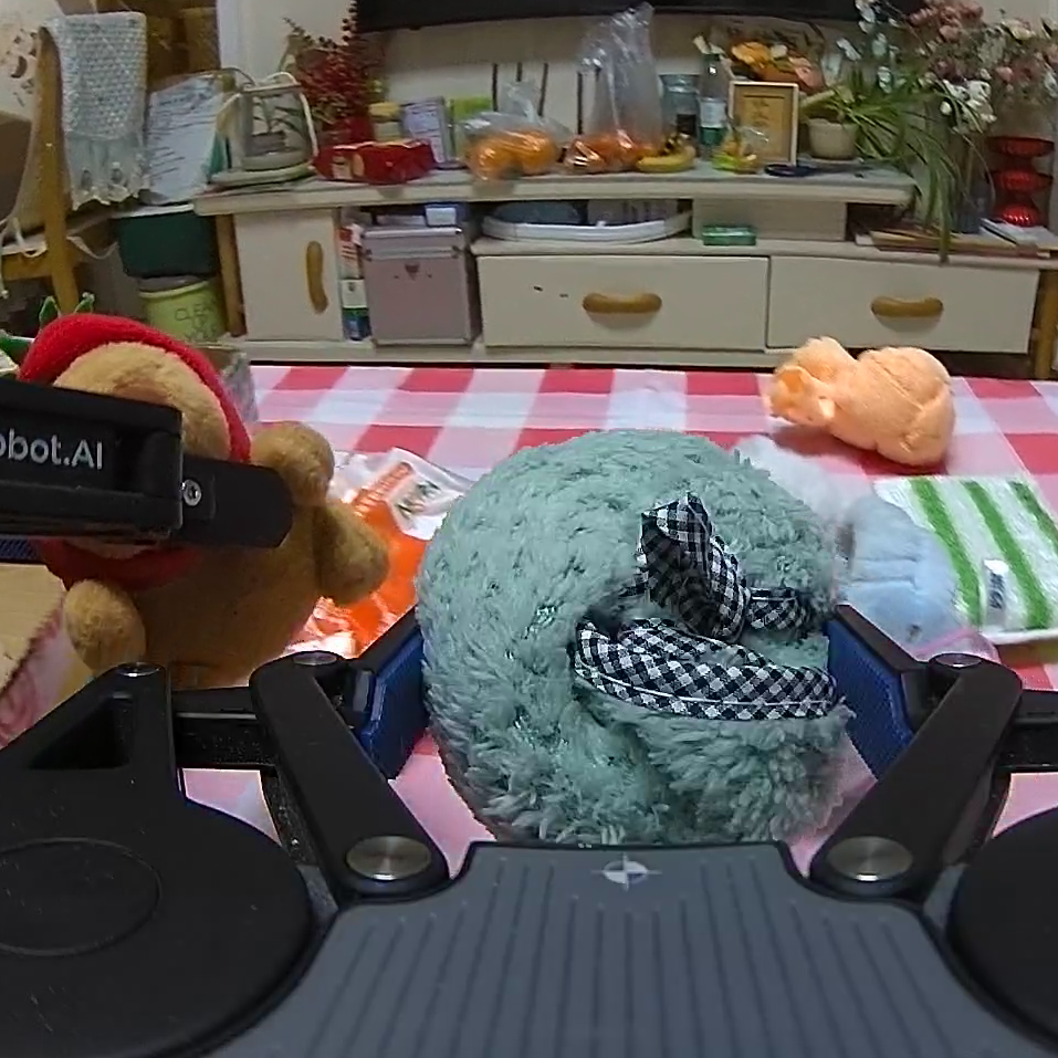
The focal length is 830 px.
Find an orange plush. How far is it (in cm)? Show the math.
Location: (875, 401)
Opposite edges: (782, 364), (953, 421)
Size in the image = √((953 - 782)² + (421 - 364)²) = 180 px
Real size ≈ 10.2 cm
Depth = focal length × real size / size in the image = 830 × 10.2 / 180 = 47.0 cm
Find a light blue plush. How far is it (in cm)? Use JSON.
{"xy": [891, 562], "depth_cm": 29.0}
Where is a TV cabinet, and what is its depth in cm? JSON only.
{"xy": [681, 296], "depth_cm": 139.4}
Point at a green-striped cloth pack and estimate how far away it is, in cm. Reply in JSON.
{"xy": [1002, 556], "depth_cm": 33.2}
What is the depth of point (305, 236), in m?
1.421
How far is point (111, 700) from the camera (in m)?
0.073
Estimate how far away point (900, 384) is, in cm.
43.1
